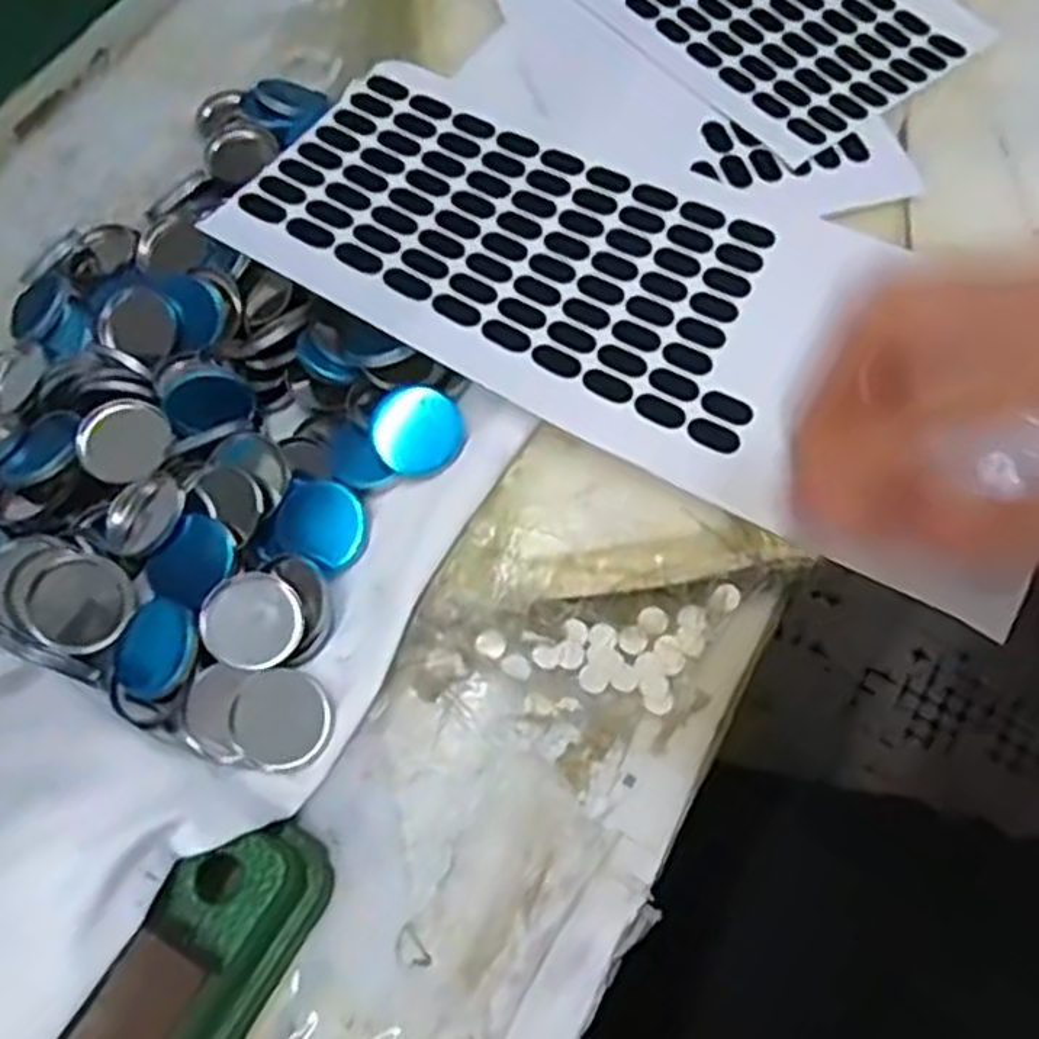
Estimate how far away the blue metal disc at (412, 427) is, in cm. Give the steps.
Edge pixels: (369, 432), (467, 432)
True size: about 3.3 cm
Apparent size = 467 - 369 = 98 px
Focal length: about 940 px
Distance = focal length * true size / apparent size = 940 * 3.3 / 98 = 31.7 cm
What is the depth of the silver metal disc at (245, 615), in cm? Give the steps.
Edge pixels: (198, 621), (304, 621)
True size: about 3.4 cm
Apparent size = 304 - 198 = 106 px
Distance = focal length * true size / apparent size = 940 * 3.4 / 106 = 30.2 cm
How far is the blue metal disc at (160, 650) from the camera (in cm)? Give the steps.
Edge pixels: (155, 597), (154, 702)
True size: about 3.4 cm
Apparent size = sqrt((155 - 154)^2 + (702 - 597)^2) = 105 px
Distance = focal length * true size / apparent size = 940 * 3.4 / 105 = 30.4 cm
